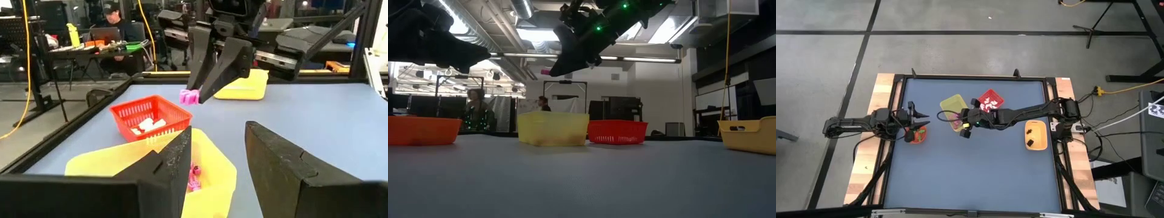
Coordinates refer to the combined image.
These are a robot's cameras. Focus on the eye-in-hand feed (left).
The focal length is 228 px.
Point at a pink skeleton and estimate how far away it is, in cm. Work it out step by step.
Position in the image: (190, 96)
Edge pixels: (179, 97), (199, 97)
Size in pixels = 199 - 179 = 20 px
Real size ≈ 2.0 cm
Depth = focal length × real size / size in pixels = 228 × 2.0 / 20 = 22.8 cm
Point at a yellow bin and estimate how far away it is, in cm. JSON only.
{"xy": [117, 164], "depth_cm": 32.1}
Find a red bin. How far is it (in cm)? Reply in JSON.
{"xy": [149, 108], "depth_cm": 52.4}
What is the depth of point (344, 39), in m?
0.97
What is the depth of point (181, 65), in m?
3.17
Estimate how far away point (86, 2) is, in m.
3.33
